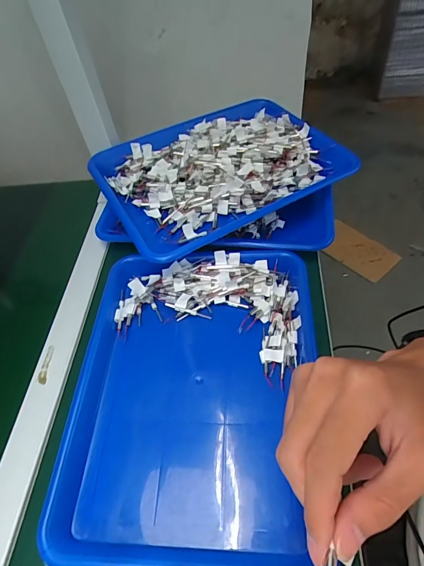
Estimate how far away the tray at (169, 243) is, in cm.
52.2
